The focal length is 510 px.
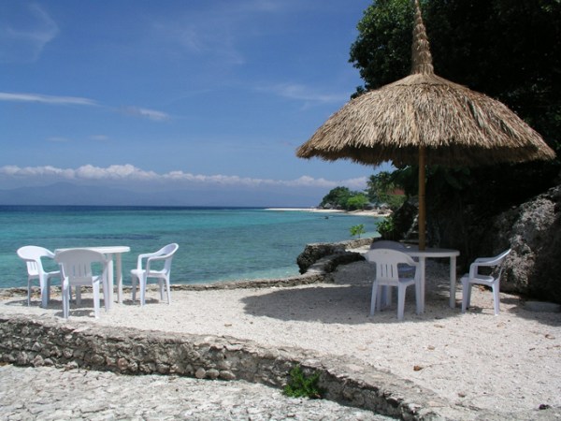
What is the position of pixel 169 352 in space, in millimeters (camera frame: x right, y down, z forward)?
(-1045, 1336, 4820)

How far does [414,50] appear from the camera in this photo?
725cm

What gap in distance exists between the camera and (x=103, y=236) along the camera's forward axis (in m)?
31.6

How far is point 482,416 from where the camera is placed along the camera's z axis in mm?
3084

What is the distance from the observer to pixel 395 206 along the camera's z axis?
43156 millimetres

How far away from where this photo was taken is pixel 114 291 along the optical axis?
842cm

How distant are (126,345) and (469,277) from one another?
410 centimetres

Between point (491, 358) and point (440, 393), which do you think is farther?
point (491, 358)

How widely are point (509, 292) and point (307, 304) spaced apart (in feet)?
10.1

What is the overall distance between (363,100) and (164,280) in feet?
12.5

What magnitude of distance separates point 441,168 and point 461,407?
24.4 ft

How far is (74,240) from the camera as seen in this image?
27781 mm

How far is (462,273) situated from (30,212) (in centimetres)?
8134

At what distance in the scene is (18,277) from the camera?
1368 centimetres

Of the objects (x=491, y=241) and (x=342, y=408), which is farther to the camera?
(x=491, y=241)

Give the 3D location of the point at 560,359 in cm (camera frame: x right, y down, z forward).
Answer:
(246, 131, 450)

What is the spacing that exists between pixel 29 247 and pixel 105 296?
140 centimetres

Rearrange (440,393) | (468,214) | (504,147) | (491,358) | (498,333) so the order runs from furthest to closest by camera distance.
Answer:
(468,214) > (504,147) > (498,333) > (491,358) > (440,393)

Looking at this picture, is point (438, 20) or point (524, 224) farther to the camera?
point (438, 20)

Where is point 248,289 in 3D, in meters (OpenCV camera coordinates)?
(-0.55, 1.34, 8.66)

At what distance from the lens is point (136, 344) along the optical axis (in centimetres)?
493

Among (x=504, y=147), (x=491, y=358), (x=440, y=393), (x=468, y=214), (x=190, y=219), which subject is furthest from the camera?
(x=190, y=219)

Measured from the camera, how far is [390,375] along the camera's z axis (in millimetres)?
3869
